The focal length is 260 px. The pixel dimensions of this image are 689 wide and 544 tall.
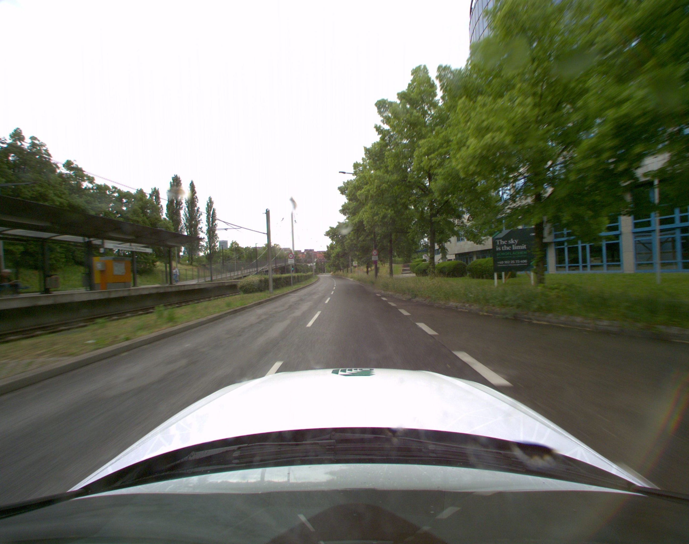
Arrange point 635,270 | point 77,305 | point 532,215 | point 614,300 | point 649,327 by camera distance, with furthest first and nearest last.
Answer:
point 635,270 > point 77,305 > point 532,215 > point 614,300 > point 649,327

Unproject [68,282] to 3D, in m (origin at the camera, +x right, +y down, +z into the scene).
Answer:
(-34.15, 1.42, 31.32)

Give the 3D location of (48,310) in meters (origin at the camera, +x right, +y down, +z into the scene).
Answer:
(-11.47, 1.52, 9.84)

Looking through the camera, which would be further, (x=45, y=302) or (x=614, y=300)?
(x=45, y=302)

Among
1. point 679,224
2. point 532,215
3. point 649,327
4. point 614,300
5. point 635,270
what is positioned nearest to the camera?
point 649,327

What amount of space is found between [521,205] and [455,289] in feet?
16.1

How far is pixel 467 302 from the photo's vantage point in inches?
429

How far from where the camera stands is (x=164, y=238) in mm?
17021

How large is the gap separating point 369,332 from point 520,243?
54.0 ft

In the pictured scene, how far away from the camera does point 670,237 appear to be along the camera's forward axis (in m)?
18.3

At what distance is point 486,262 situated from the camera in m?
25.0

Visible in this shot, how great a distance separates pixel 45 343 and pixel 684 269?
32328mm

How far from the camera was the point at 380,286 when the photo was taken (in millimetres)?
21186

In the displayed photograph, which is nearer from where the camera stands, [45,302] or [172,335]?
[172,335]

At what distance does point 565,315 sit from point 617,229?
21277mm

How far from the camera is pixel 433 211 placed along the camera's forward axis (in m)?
14.0

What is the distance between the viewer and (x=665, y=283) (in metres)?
13.8

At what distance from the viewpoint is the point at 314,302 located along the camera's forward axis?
13.8 m

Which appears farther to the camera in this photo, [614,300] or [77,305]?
[77,305]

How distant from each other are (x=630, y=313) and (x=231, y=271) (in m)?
32.3

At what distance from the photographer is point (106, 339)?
18.5 ft

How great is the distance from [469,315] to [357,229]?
14.0 m

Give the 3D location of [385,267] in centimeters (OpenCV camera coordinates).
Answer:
(1046, -77, 7506)
